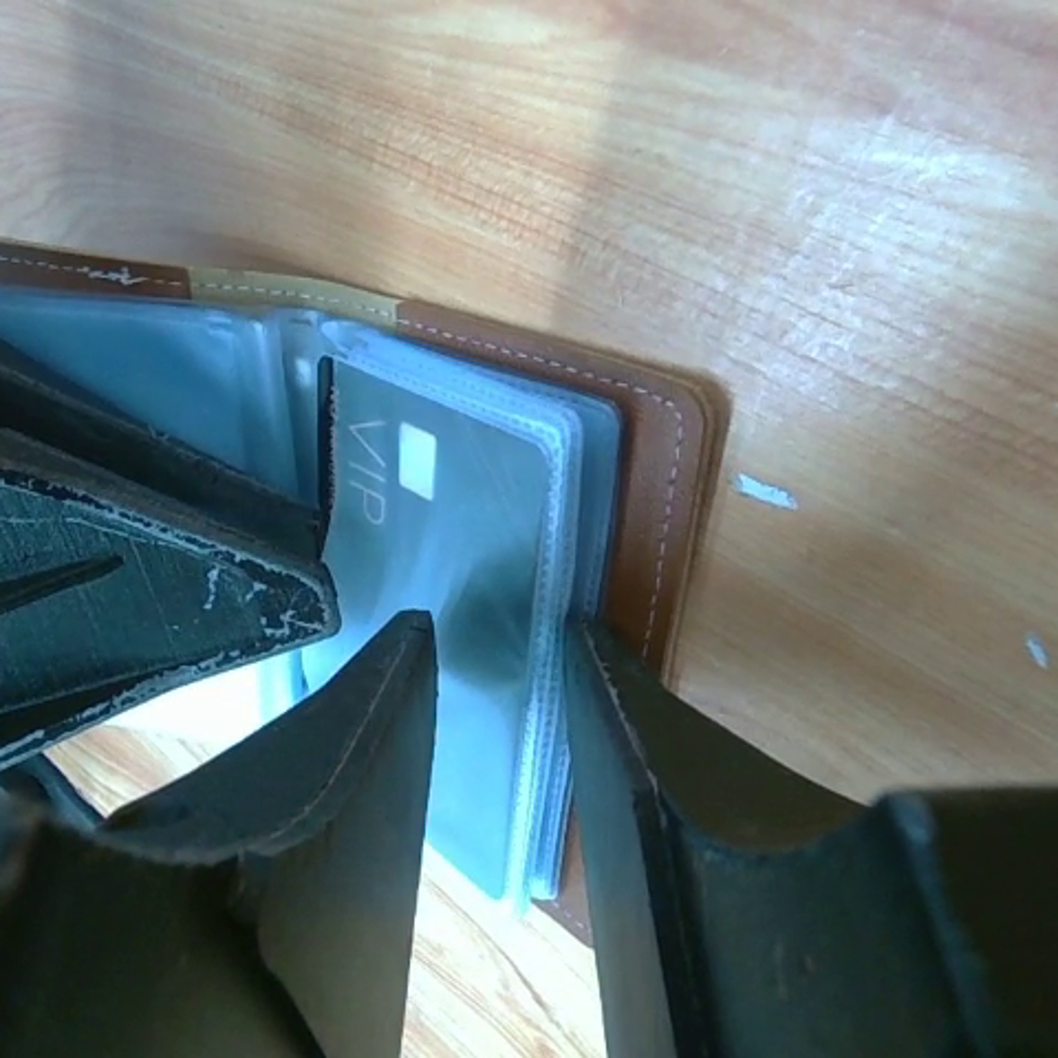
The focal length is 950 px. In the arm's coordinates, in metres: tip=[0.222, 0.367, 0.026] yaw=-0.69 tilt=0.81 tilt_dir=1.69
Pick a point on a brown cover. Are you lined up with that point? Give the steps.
Brown cover: at (673, 419)
Spot straight below the gripper: (490, 628)
Gap right in the image ≈ 0.026 m
Gap up in the image ≈ 0.037 m
Image right, in the arm's axes = (cos(yaw), sin(yaw)) = (cos(-0.69), sin(-0.69)) = (0.771, -0.637)
Image up, in the arm's axes = (-sin(yaw), cos(yaw)) = (0.637, 0.771)
Move = gap right · image right + gap up · image up = 0.026 · (0.771, -0.637) + 0.037 · (0.637, 0.771) = (0.044, 0.012) m
New position = tip + move = (0.222, 0.367) + (0.044, 0.012) = (0.266, 0.379) m
Distance to move = √(0.044² + 0.012²) = 0.046 m
Lined up (within 0.02 m)? 0.046 ≥ 0.02, so no
